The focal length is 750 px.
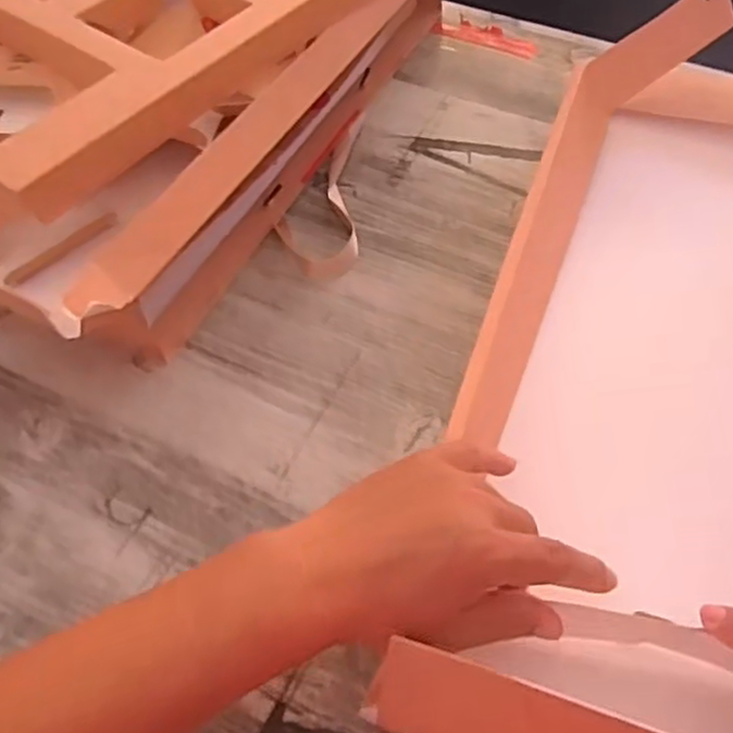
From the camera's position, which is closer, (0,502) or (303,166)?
(0,502)

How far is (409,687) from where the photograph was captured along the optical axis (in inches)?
14.62

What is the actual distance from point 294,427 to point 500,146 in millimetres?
323

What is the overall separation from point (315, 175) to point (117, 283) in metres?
0.246

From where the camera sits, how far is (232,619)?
0.349 meters

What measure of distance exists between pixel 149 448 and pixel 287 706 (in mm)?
184

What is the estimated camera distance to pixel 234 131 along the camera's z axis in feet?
1.693

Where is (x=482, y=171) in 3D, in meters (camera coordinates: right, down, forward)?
(0.103, -0.174, 0.648)

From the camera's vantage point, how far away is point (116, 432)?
53.8 cm

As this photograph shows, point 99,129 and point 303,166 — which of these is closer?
point 99,129

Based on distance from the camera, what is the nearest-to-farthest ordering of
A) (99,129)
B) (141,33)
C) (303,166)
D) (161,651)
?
(161,651), (99,129), (141,33), (303,166)

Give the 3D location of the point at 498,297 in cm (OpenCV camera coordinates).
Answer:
(8.9, -4.7, 49.7)

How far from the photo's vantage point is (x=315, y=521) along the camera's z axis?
37.0cm

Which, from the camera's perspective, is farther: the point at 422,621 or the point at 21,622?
the point at 21,622

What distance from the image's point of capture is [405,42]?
0.748 meters

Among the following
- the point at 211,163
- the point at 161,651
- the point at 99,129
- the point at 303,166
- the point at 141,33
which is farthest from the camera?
the point at 303,166

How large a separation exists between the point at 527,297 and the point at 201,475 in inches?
9.67

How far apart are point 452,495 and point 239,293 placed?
28.5 centimetres

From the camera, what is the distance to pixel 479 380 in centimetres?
46.4

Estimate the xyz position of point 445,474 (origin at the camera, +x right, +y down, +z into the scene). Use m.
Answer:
(0.040, 0.051, 0.378)

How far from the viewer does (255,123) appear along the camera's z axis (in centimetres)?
52.8

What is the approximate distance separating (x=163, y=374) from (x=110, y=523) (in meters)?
0.106

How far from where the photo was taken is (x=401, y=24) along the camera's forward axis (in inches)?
30.09
